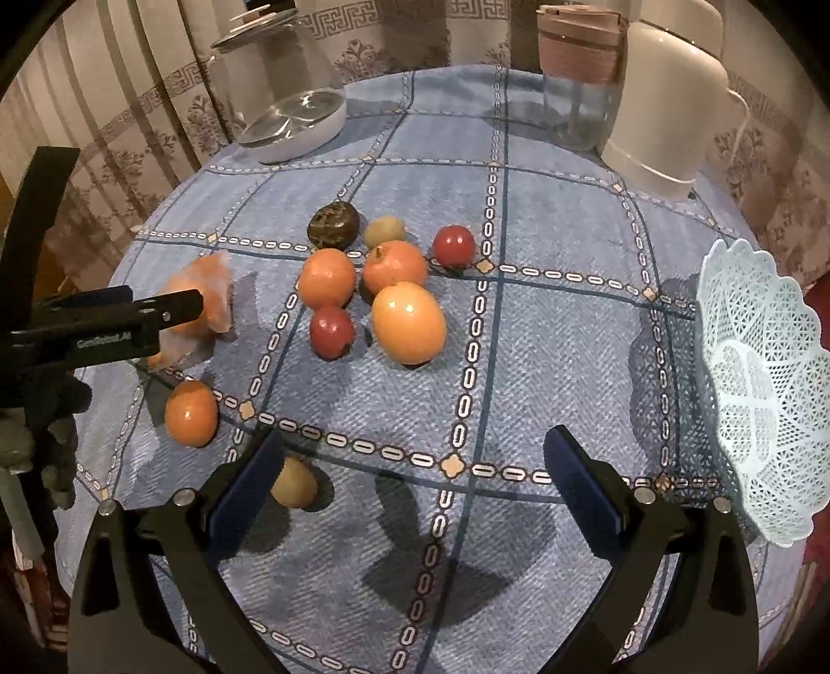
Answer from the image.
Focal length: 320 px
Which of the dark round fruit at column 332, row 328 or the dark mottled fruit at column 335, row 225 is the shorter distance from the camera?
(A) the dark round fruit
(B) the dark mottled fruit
(A) the dark round fruit
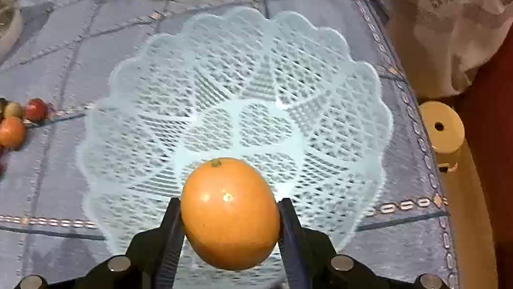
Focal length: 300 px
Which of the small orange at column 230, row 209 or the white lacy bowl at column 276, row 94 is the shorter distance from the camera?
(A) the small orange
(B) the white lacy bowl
(A) the small orange
